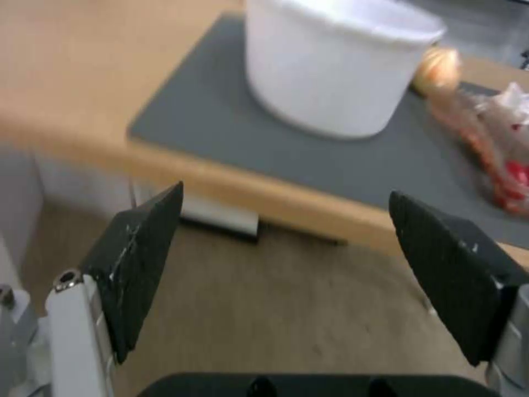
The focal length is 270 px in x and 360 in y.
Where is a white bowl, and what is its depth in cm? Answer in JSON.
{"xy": [336, 66], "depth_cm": 26.3}
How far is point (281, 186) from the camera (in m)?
0.249
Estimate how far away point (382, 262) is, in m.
1.291
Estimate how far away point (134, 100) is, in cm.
30.1
